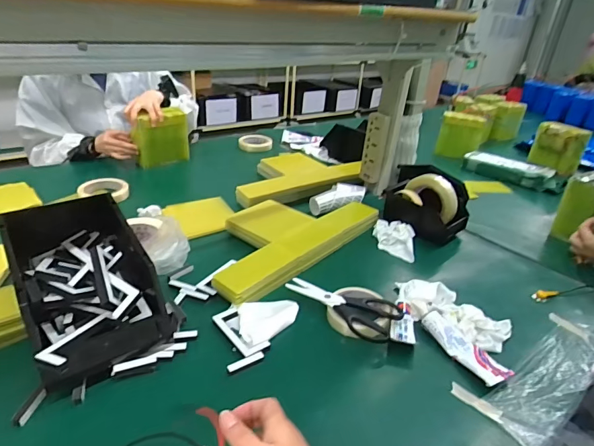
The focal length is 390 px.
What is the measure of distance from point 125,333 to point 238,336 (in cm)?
15.1

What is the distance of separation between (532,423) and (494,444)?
0.205ft

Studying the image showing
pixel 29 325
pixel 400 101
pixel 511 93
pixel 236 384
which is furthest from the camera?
pixel 511 93

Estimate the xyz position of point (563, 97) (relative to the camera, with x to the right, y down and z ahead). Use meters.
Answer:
(1.519, -0.715, 2.246)

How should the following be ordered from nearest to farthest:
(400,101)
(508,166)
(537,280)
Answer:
(537,280)
(400,101)
(508,166)

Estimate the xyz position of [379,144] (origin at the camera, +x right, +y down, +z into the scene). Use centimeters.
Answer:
(20.5, -19.5, 97.1)

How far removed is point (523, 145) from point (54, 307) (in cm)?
167.4

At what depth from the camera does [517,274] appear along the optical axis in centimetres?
78.4

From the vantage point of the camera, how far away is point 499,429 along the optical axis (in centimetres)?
47.3

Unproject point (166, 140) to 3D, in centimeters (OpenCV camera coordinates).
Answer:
(-36.6, -23.3, 110.7)

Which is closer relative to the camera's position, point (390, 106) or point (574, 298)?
point (574, 298)

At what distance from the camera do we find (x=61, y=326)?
509 millimetres

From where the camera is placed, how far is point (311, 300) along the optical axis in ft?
2.122

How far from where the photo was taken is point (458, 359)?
1.813ft

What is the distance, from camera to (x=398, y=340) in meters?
0.579

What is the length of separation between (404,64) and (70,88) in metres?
0.921

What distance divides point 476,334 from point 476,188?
72.6cm

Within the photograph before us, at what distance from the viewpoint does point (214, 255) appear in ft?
2.523

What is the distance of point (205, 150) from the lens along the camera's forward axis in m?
1.286

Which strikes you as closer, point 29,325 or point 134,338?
point 29,325

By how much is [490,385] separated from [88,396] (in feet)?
1.669

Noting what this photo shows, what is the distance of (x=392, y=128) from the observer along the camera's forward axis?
96.8 cm

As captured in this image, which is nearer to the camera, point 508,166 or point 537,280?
point 537,280
